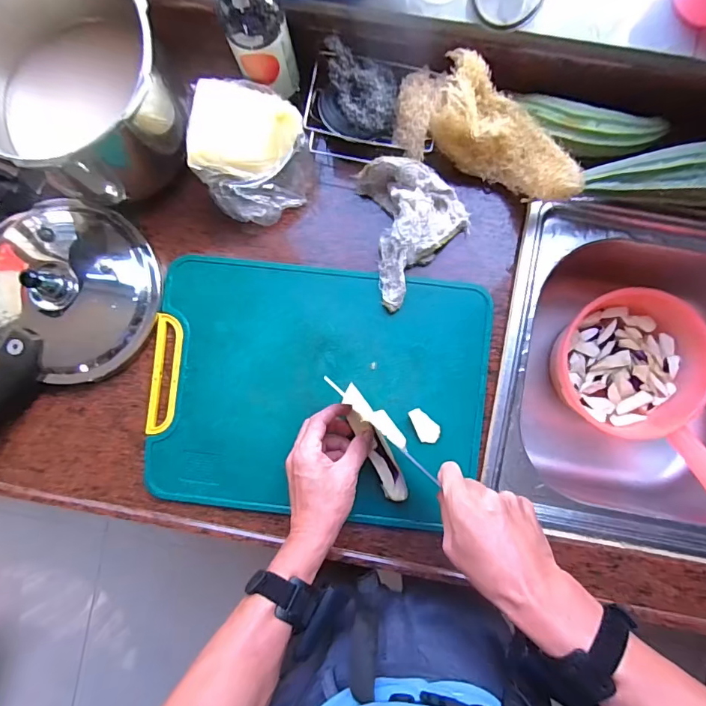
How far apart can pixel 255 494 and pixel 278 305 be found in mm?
228

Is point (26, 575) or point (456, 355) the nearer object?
point (456, 355)

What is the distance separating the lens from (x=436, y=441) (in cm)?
51.6

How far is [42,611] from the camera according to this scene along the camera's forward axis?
1764 millimetres

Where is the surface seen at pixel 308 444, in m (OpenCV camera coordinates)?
(-0.046, 0.096, 0.455)

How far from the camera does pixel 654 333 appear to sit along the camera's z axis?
668mm

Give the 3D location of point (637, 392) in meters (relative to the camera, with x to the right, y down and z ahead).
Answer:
(0.440, 0.063, 0.661)

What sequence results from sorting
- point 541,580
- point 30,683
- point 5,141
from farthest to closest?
point 30,683
point 5,141
point 541,580

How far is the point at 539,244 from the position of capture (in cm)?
56.0

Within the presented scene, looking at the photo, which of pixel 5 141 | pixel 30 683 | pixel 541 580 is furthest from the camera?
pixel 30 683

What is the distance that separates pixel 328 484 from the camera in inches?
17.14

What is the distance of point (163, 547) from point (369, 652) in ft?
6.252

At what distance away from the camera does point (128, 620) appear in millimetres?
1818

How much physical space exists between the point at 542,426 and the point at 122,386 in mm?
650

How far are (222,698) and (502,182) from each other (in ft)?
1.905

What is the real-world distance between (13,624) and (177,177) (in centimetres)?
200.2

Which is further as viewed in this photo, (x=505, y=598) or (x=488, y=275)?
(x=488, y=275)

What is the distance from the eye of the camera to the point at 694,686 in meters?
0.287

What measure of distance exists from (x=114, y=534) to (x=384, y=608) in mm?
1715

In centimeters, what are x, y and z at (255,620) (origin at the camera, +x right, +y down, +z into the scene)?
(-8.4, 23.3, 37.1)

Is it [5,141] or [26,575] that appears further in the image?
[26,575]

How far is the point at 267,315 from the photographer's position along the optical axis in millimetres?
537

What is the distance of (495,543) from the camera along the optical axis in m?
0.356
